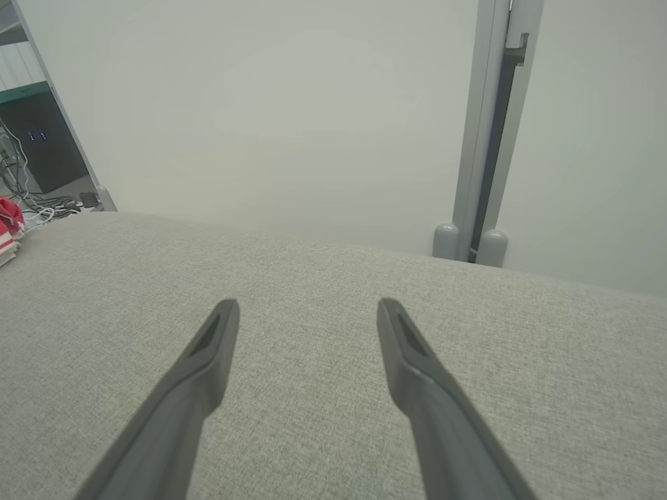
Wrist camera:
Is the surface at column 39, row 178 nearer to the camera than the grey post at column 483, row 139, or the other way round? The closer one is the grey post at column 483, row 139.
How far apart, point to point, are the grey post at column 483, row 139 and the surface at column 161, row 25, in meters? That's roughly 0.598 m.
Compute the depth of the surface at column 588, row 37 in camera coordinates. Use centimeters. The camera is 41.9 cm from the surface at column 588, row 37.
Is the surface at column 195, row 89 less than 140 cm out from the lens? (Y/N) Y.
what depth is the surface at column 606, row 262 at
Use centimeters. Looks like 52.4 cm.
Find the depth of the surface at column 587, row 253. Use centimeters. Close to 53.0 cm.
